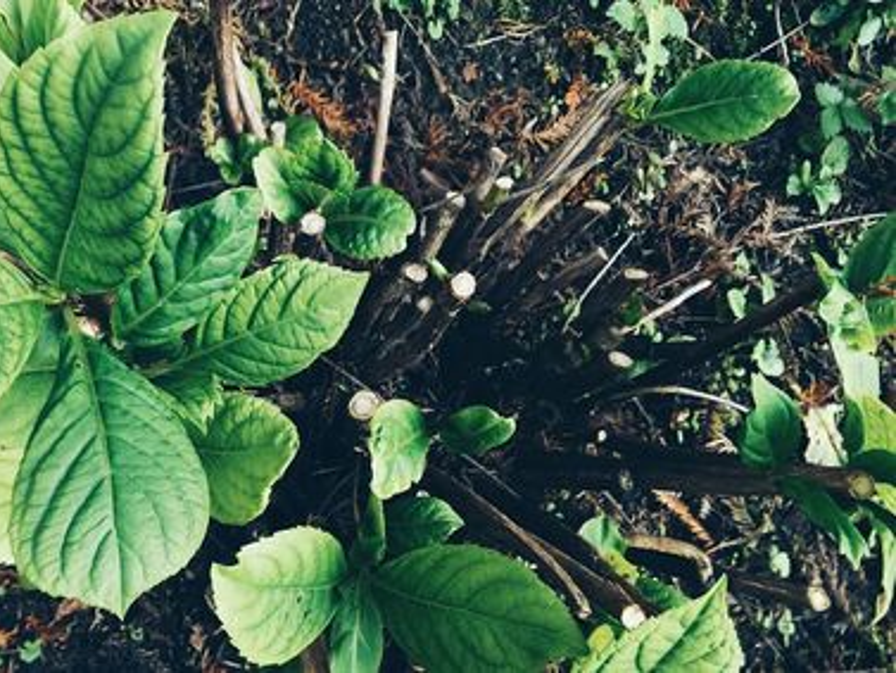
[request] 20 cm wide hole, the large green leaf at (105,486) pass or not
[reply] Yes
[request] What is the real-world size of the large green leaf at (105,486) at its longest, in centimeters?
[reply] 10.4 cm
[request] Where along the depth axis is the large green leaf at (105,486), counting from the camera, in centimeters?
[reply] 65.8 cm
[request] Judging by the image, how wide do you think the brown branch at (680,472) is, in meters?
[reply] 0.020 m
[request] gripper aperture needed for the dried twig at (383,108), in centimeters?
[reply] 0.8 cm
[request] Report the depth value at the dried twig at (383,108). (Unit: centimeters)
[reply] 94.3 cm
